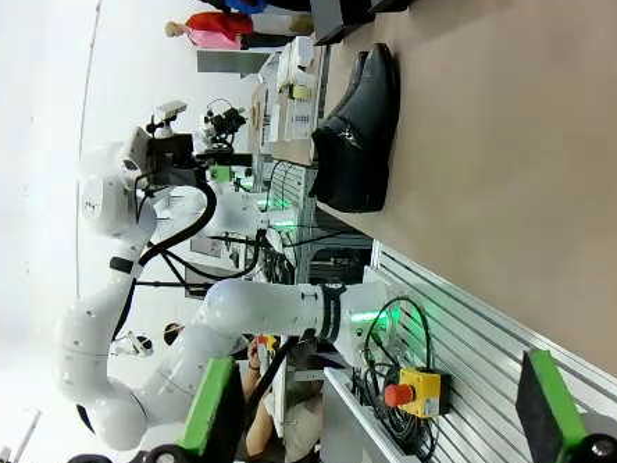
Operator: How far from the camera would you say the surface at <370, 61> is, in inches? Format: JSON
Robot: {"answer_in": 29.8}
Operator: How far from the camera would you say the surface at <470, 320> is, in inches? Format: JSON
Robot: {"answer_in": 29.8}
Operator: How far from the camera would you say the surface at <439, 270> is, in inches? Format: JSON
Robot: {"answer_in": 23.2}
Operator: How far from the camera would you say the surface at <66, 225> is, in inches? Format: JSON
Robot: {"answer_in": 180.4}
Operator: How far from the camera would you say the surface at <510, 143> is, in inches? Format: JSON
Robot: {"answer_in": 17.8}
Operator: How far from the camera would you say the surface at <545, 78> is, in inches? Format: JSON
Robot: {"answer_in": 15.7}
